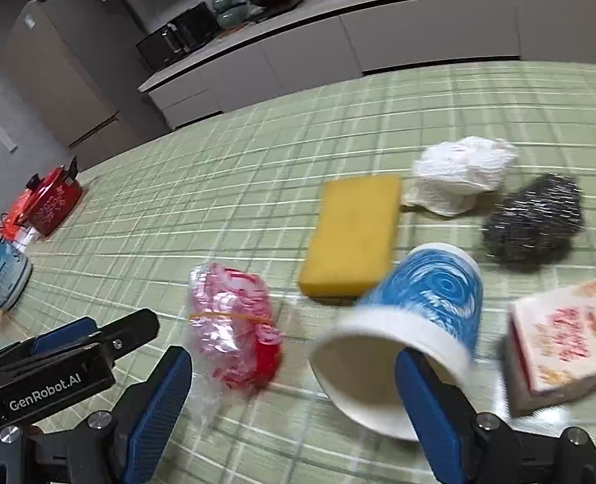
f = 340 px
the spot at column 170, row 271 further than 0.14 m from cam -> yes
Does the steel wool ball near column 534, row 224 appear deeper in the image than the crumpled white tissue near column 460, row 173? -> no
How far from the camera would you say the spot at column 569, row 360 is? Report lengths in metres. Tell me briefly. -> It's about 0.111 m away.
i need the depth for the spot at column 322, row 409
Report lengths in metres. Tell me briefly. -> Roughly 0.182 m from the viewpoint.
